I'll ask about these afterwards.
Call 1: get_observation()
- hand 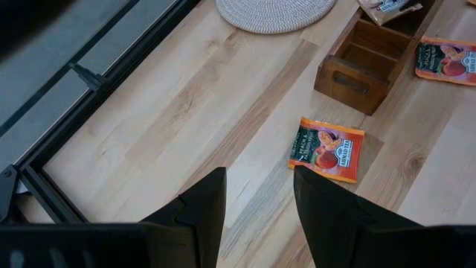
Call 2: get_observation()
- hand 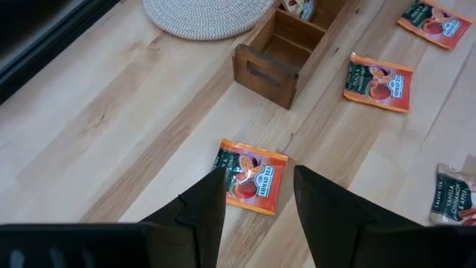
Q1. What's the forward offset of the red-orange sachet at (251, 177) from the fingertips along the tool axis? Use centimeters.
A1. 12.6 cm

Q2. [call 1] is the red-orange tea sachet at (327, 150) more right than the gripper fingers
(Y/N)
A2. Y

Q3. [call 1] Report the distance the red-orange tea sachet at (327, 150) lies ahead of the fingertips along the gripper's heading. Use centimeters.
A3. 15.9 cm

